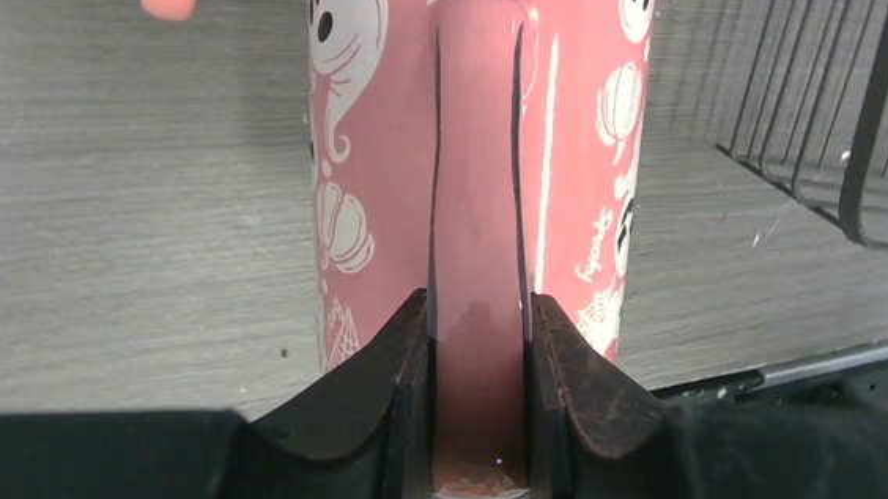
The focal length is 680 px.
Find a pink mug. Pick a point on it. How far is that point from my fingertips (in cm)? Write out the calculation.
Where the fingertips would meet: at (474, 307), depth ≈ 14.9 cm
Pink mug: at (482, 10), depth ≈ 12.6 cm
Forward = object depth - fingertip depth = 12.6 - 14.9 = -2.3 cm
Right of the fingertips ≈ 0.2 cm
Down from the fingertips ≈ -5.8 cm
Distance = √(forward² + right² + down²) = √((-2.3)² + 0.2² + (-5.8)²) = 6.2 cm
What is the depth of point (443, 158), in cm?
12.4
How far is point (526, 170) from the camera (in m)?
0.14
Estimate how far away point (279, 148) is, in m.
0.29
